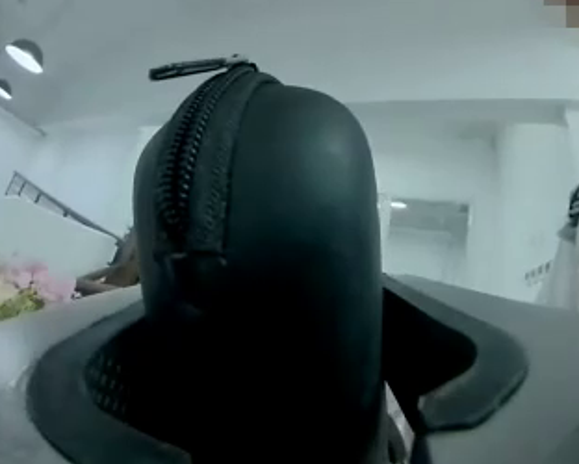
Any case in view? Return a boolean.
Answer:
true
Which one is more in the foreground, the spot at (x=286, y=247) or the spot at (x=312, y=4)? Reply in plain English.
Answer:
The nearer one is the spot at (x=286, y=247).
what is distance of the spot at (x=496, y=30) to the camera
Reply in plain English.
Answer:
Depth: 1098 millimeters.
